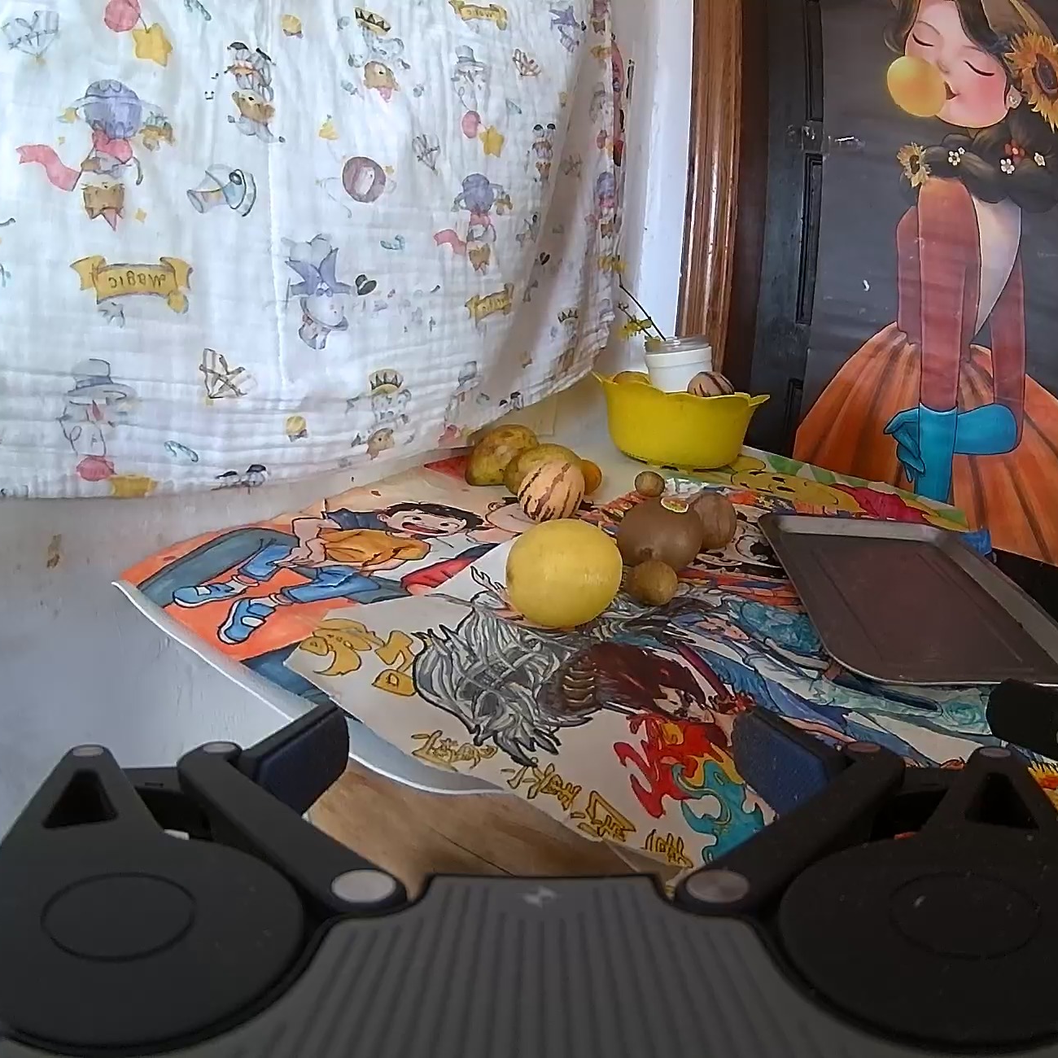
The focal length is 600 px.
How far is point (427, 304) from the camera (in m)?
0.421
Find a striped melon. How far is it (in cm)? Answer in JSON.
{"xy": [551, 494], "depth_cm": 46.0}
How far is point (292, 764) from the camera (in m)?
0.105
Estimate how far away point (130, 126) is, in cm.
19.8
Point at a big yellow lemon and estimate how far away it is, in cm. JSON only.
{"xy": [565, 567], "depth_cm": 29.8}
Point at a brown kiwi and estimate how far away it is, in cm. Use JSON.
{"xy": [664, 531], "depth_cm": 37.6}
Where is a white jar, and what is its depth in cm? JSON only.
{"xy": [673, 361], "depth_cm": 66.6}
